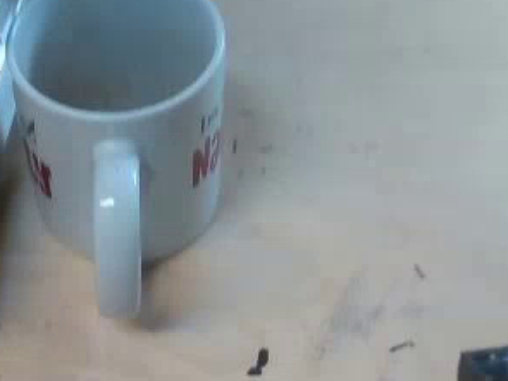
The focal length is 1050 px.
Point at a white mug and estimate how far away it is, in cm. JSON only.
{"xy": [117, 49], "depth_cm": 43.2}
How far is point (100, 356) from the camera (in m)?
0.416
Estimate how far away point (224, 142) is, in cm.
47.9
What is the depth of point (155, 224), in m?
0.419
